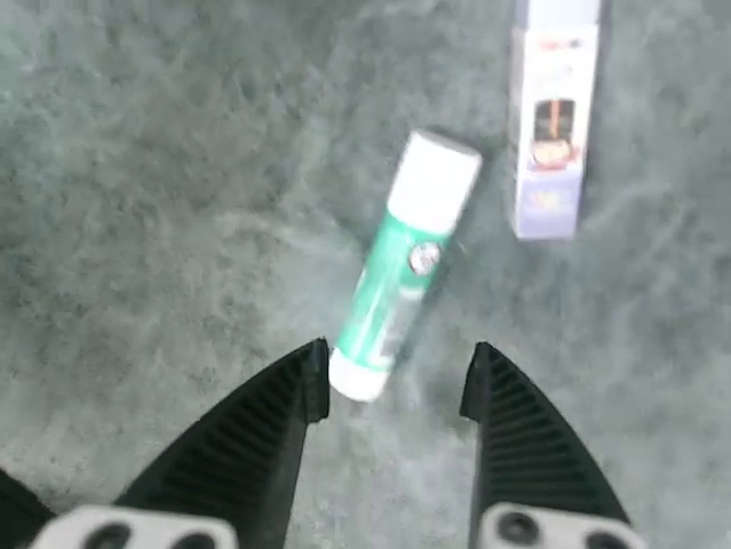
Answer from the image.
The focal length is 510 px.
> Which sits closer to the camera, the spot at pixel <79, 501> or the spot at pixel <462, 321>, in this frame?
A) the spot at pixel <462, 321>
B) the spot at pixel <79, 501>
A)
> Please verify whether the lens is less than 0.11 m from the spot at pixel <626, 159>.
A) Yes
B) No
B)
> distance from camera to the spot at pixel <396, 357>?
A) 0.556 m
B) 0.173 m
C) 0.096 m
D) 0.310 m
B)
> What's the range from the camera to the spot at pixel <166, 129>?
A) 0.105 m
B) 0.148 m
B)
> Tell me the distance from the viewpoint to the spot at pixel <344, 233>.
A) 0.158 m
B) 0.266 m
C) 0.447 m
A)
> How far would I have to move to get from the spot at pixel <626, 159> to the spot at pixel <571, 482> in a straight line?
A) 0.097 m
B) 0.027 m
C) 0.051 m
A)
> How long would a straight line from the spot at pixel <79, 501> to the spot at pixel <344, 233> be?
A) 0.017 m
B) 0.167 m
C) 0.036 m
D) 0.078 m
B)
